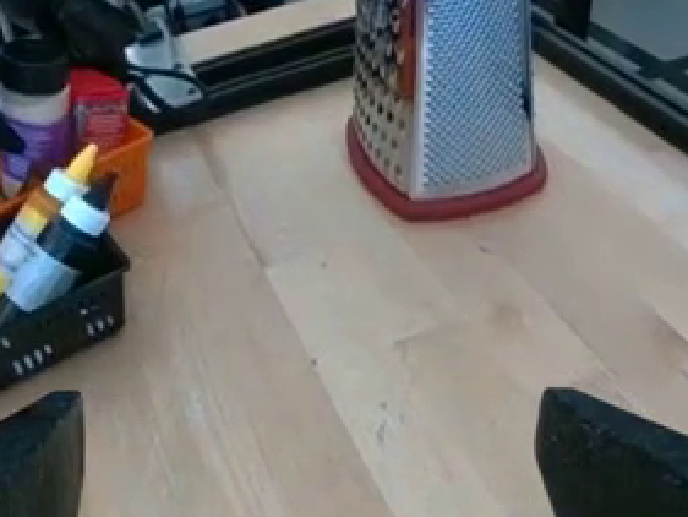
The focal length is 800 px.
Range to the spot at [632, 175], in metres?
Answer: Approximately 0.573 metres.
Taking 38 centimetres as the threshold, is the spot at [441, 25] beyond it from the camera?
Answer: yes
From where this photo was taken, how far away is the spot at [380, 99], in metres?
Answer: I'd estimate 0.549 metres.
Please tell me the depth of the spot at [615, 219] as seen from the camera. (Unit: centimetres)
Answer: That's 53.8 centimetres.
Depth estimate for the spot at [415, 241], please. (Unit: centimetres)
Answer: I'd estimate 54.0 centimetres.
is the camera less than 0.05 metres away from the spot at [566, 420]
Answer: no
